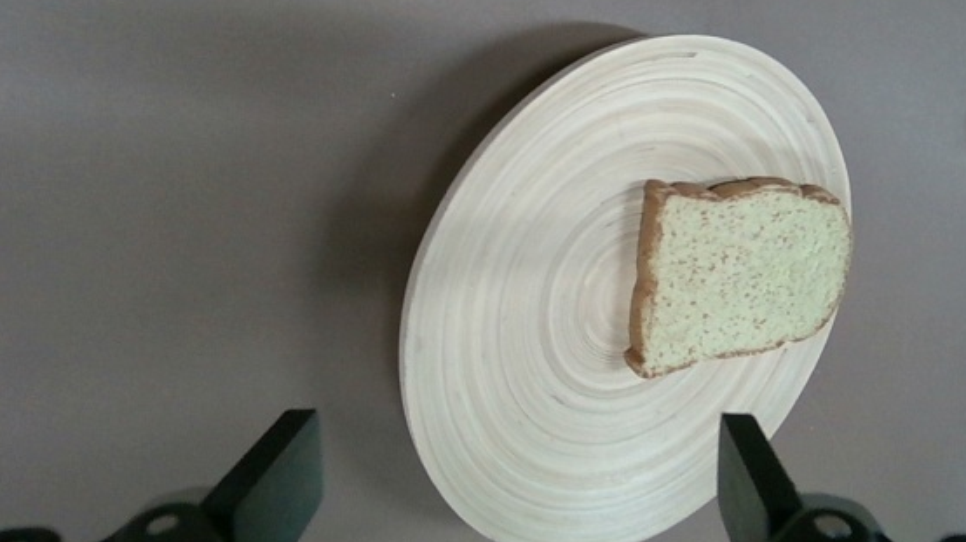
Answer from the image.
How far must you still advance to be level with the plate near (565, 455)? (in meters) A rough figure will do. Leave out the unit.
0.22

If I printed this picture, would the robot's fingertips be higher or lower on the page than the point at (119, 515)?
higher

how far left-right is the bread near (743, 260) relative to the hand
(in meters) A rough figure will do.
0.12 right

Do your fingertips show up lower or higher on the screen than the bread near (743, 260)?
lower

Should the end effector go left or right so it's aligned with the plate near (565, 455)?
right

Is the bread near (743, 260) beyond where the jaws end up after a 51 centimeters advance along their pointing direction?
no

